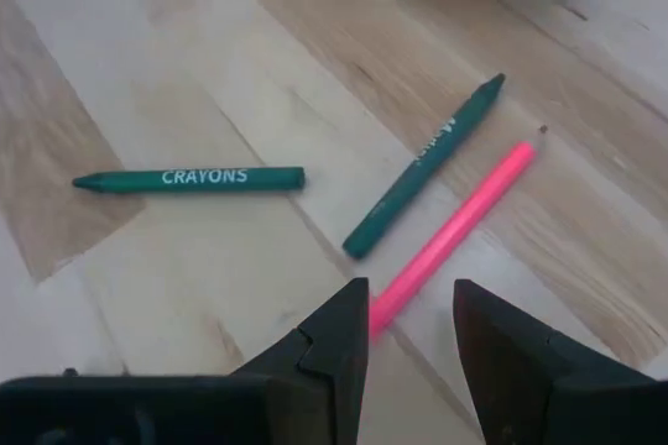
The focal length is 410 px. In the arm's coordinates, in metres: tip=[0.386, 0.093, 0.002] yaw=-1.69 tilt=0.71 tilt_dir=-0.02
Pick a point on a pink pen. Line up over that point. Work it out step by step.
Pink pen: at (434, 254)
Spot straight below the gripper: (412, 303)
Error right in the picture ≈ 0.007 m
Error up in the picture ≈ 0.015 m
Picture right, in the arm's axes = (cos(yaw), sin(yaw)) = (cos(-1.69), sin(-1.69)) = (-0.119, -0.993)
Picture up, in the arm's axes = (-sin(yaw), cos(yaw)) = (0.993, -0.119)
Move = error right × picture right + error up × picture up = 0.007 × (-0.119, -0.993) + 0.015 × (0.993, -0.119) = (0.014, -0.009) m
Goal = tip + move = (0.386, 0.093) + (0.014, -0.009) = (0.400, 0.084) m
Distance to move = √(0.014² + (-0.009)²) = 0.017 m
Lined up before moving (within 0.02 m)? 0.017 < 0.02, so yes
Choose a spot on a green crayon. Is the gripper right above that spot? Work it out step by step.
Green crayon: at (459, 127)
Spot straight below the gripper: (412, 303)
Error right in the picture ≈ 0.018 m
Error up in the picture ≈ 0.062 m
Picture right, in the arm's axes = (cos(yaw), sin(yaw)) = (cos(-1.69), sin(-1.69)) = (-0.119, -0.993)
Picture up, in the arm's axes = (-sin(yaw), cos(yaw)) = (0.993, -0.119)
Move = error right × picture right + error up × picture up = 0.018 × (-0.119, -0.993) + 0.062 × (0.993, -0.119) = (0.059, -0.025) m
Goal = tip + move = (0.386, 0.093) + (0.059, -0.025) = (0.445, 0.068) m
Distance to move = √(0.059² + (-0.025)²) = 0.064 m
Lined up (within 0.02 m)? 0.064 ≥ 0.02, so no
